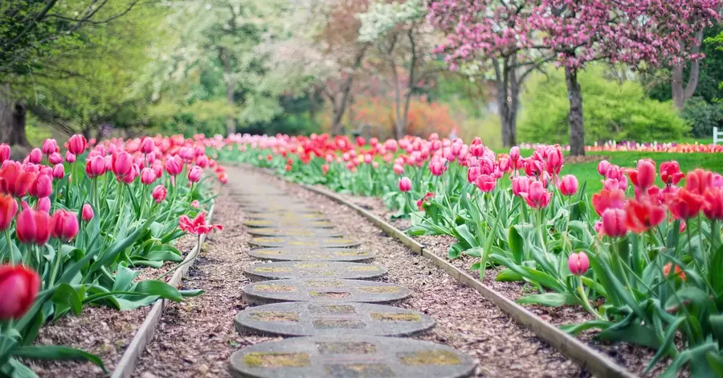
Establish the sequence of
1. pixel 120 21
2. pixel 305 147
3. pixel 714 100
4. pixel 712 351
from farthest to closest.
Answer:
pixel 305 147 > pixel 120 21 > pixel 714 100 > pixel 712 351

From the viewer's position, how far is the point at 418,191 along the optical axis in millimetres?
9594

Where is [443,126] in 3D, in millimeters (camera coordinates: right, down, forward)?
(3811, -2910, 34219)

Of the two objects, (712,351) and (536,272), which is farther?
(536,272)

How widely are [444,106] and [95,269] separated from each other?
31537 mm

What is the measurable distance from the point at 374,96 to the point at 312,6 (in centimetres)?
699

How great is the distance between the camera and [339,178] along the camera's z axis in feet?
49.1

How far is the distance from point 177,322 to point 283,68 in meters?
28.6

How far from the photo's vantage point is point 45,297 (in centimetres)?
347

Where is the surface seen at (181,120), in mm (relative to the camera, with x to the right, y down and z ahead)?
(-7998, -3046, 32469)

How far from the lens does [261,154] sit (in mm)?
22578

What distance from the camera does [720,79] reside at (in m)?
7.35

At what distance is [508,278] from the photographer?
5.41 metres

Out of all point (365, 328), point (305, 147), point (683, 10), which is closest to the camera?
point (365, 328)

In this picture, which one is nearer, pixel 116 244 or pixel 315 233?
pixel 116 244

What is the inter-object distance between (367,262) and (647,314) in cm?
372

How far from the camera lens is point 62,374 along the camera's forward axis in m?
3.49

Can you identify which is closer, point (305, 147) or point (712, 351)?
point (712, 351)

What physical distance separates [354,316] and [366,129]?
99.8 ft

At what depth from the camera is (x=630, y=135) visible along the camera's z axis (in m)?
11.0

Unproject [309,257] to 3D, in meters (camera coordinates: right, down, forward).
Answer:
(-0.51, 0.67, 7.15)

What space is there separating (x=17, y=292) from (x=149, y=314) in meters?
2.04

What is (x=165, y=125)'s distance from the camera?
86.8 feet
